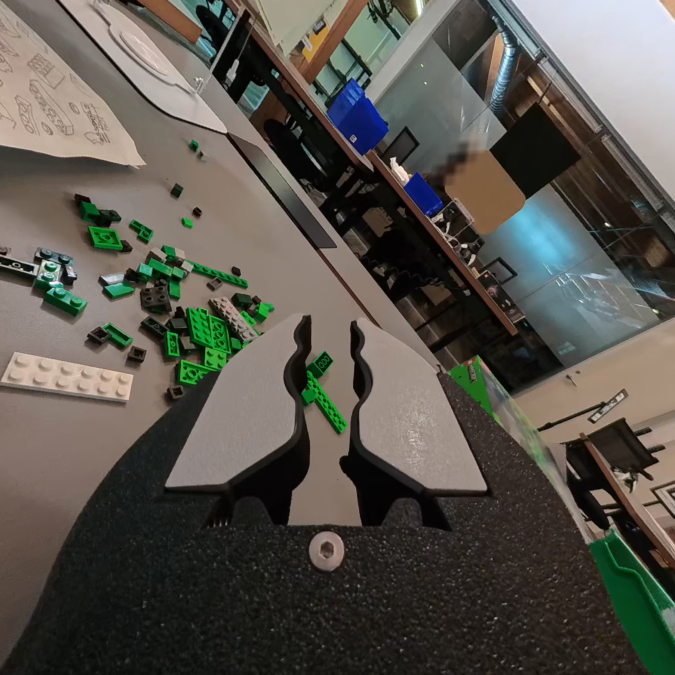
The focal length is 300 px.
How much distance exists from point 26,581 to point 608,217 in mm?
4325

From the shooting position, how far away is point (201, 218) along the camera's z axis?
0.313 metres

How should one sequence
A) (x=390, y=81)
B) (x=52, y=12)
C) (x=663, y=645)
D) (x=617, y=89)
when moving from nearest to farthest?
(x=663, y=645) → (x=52, y=12) → (x=617, y=89) → (x=390, y=81)

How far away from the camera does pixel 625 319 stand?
10.582 ft

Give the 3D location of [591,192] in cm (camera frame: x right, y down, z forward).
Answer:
(254.4, -144.4, 313.5)

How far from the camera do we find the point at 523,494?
0.062 meters

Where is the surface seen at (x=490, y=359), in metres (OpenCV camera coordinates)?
(1.930, 0.288, 3.857)

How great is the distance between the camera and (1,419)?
0.394 feet

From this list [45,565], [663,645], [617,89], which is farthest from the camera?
[617,89]

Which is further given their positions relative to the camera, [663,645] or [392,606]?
[663,645]

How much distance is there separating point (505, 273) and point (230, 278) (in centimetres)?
265.2

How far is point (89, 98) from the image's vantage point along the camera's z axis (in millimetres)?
240

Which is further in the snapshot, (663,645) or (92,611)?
(663,645)

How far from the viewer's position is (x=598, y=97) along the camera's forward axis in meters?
2.823

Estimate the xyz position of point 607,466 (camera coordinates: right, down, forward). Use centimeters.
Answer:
(168.0, 81.4, 190.7)

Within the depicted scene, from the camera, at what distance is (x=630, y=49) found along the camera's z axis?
8.765ft

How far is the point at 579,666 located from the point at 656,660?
0.246 meters

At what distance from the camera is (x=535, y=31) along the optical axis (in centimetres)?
286.2

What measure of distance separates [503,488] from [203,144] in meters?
0.515

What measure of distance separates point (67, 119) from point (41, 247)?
11.5 centimetres

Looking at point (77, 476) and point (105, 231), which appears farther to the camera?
point (105, 231)

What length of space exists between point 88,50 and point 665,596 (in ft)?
2.503

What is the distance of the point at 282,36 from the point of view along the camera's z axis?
1.323ft
